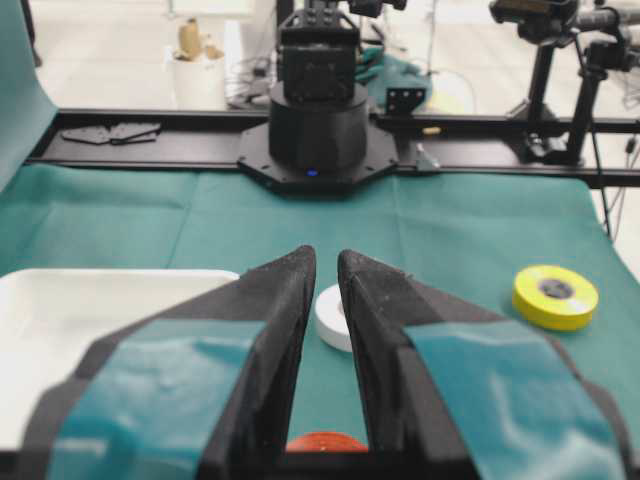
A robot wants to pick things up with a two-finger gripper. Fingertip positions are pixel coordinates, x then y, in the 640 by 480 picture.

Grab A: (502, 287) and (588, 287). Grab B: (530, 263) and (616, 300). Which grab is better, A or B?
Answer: A

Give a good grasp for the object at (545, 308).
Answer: [[504, 287], [602, 315]]

